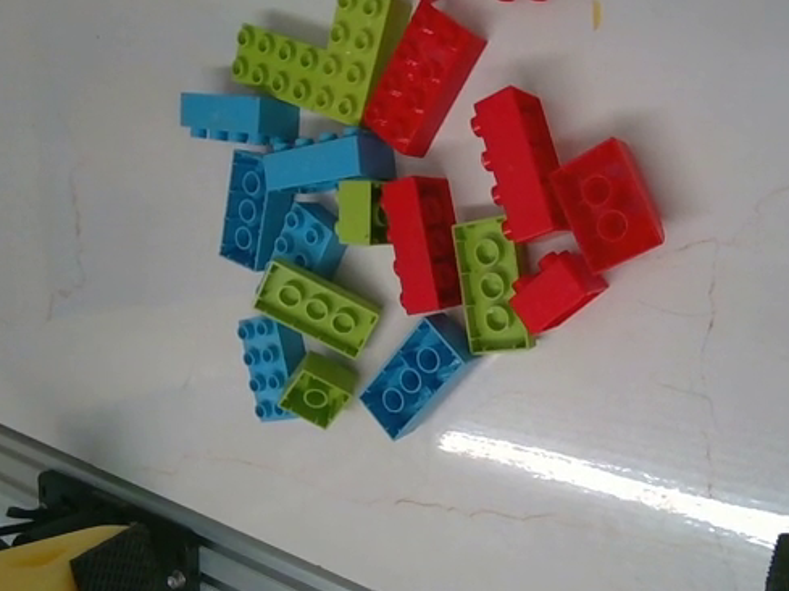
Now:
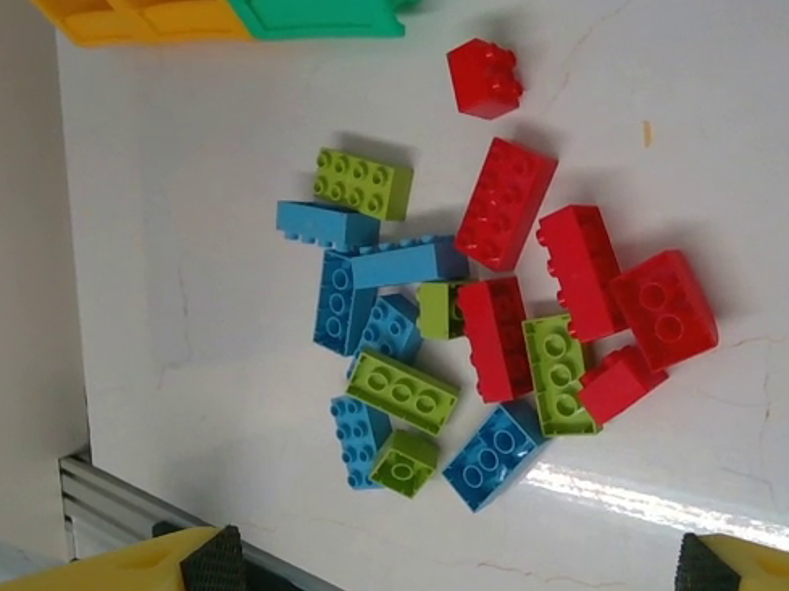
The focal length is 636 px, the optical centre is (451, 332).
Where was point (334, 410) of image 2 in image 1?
[242, 333]
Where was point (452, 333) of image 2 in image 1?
[374, 239]
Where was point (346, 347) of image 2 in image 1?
[256, 261]
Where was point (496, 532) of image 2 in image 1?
[416, 463]
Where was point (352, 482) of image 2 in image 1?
[260, 412]
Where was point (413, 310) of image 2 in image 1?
[332, 218]
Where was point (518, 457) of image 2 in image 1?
[443, 377]
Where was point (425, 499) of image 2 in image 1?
[340, 429]
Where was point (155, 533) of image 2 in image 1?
[41, 488]
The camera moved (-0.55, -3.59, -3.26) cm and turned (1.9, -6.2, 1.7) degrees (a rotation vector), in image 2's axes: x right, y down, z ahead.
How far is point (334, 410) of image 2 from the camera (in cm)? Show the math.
In image 1: (242, 333)
Lens distortion: small
Corrected for the turn = (242, 333) rotated by (-1.9, 6.2, -1.7) degrees = (316, 359)
Disparity in y = 359 − 410 = -51 px
Pixels from centre = 359 − 332 = 27 px
Depth = (focal length × move down − pixels from centre × move ahead) ÷ disparity = (636 × (-3.59) − 27 × (-3.26)) ÷ (-51) = (-2283.24 − (-88.02)) ÷ (-51) = -2195.22 ÷ (-51) = 43.0 cm
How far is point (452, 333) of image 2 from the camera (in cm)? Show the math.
In image 1: (374, 239)
Lens distortion: small
Corrected for the turn = (374, 239) rotated by (-1.9, 6.2, -1.7) degrees = (441, 262)
Disparity in y = 262 − 333 = -71 px
Pixels from centre = 262 − 332 = -70 px
Depth = (focal length × move down − pixels from centre × move ahead) ÷ disparity = (636 × (-3.59) − (-70) × (-3.26)) ÷ (-71) = (-2283.24 − 228.2) ÷ (-71) = -2511.44 ÷ (-71) = 35.4 cm
